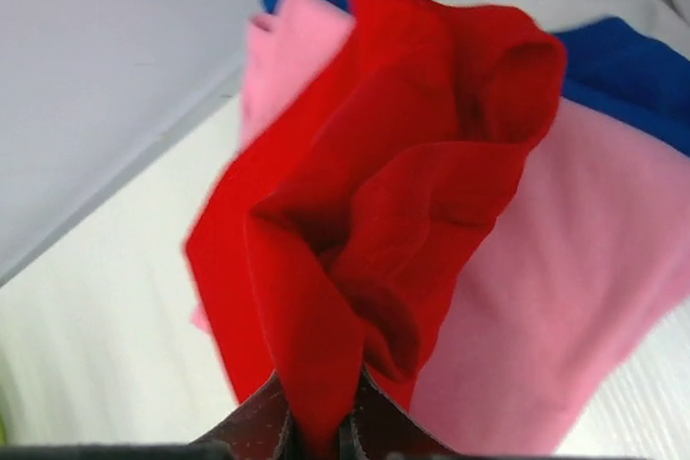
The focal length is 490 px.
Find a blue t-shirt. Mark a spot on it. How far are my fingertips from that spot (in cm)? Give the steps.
Where the fingertips would meet: pixel (326, 352), depth ≈ 14.9 cm
Blue t-shirt: pixel (645, 75), depth ≈ 20.2 cm
Forward = object depth − fingertip depth = 20.2 − 14.9 = 5.3 cm
Right of the fingertips ≈ 13.2 cm
Down from the fingertips ≈ -10.8 cm
Distance = √(forward² + right² + down²) = √(5.3² + 13.2² + (-10.8)²) = 17.9 cm
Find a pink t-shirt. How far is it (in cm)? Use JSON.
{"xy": [589, 269], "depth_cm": 20.9}
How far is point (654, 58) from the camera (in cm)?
20.0
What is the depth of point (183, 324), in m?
0.460
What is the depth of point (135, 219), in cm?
48.4
